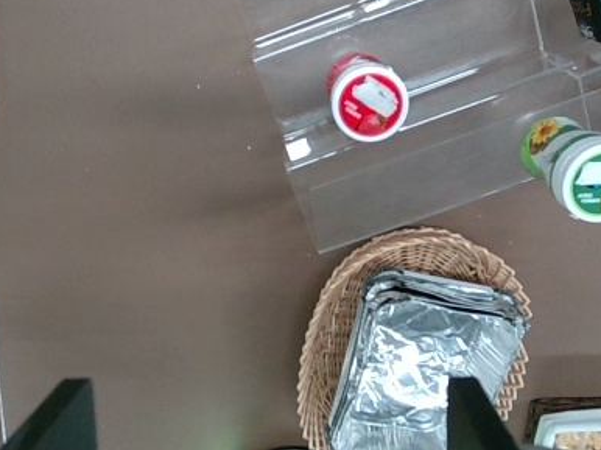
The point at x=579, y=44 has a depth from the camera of 54.9 centimetres.
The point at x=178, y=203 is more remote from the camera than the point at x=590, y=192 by 25.5 centimetres.
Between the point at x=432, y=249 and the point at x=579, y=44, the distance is 24.0 centimetres.
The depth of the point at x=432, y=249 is 63.1 centimetres.
